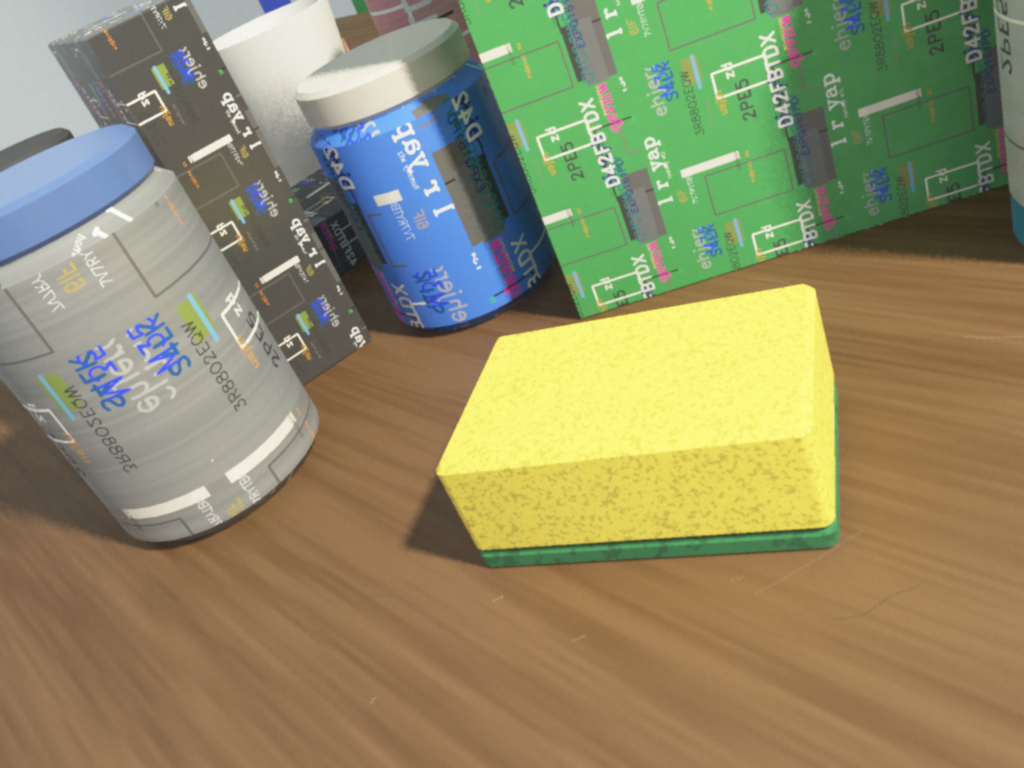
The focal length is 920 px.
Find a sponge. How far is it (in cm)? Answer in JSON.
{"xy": [653, 436], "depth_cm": 21.8}
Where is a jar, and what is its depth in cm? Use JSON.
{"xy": [141, 342], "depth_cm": 28.7}
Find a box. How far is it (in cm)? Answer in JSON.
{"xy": [217, 168], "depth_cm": 35.2}
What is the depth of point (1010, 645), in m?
0.18
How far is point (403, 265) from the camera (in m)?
0.37
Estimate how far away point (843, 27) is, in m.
0.29
